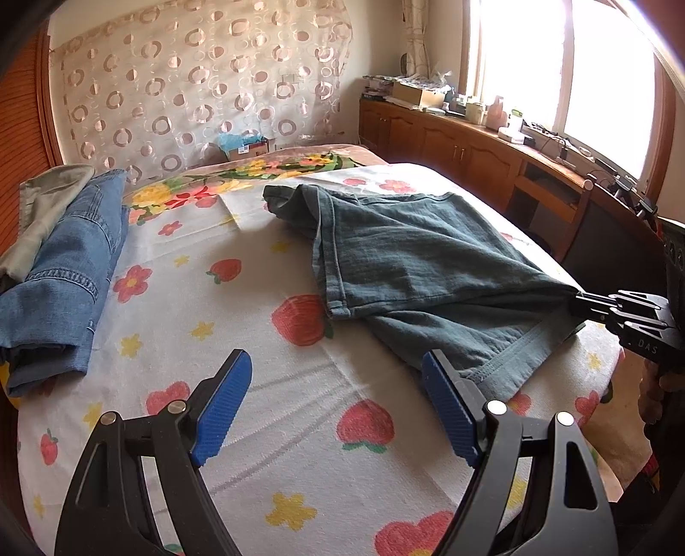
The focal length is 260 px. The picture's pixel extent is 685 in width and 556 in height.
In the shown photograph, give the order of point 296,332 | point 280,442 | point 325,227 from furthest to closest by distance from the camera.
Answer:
point 325,227 > point 296,332 > point 280,442

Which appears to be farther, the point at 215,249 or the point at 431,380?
the point at 215,249

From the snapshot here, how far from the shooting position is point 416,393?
0.15 m

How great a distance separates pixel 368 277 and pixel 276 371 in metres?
0.10

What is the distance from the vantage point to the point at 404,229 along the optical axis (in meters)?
0.23

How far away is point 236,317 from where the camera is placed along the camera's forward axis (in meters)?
0.19

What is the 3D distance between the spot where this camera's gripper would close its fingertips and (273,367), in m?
0.05

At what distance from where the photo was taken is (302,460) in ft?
0.40

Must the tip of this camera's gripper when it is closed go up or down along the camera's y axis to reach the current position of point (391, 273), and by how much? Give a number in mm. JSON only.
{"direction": "up", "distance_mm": 47}

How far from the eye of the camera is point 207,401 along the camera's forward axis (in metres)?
0.07

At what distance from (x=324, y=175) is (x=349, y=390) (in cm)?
31.5

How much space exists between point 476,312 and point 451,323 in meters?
0.03

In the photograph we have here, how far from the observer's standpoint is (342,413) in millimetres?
143

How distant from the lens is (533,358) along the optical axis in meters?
0.15

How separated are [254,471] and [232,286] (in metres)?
0.15

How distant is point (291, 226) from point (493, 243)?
22.4 cm

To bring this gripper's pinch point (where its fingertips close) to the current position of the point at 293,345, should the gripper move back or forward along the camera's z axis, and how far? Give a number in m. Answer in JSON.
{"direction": "forward", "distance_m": 0.045}

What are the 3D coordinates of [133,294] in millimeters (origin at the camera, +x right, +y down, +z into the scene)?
(-197, 5, 203)

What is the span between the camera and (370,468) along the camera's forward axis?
11.9 centimetres

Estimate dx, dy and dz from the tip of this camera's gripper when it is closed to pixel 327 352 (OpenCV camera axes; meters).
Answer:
(-0.005, 0.008, 0.042)

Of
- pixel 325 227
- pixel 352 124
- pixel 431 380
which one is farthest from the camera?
pixel 352 124

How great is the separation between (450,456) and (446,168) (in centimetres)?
154.2

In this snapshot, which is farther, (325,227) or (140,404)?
(325,227)

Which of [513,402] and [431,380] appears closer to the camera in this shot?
[431,380]

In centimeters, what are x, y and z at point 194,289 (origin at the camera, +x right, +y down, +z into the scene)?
(-12.4, 0.0, 21.0)

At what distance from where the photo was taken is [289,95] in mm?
1480

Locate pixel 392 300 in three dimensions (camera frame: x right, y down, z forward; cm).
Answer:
(4.1, 0.8, 18.9)
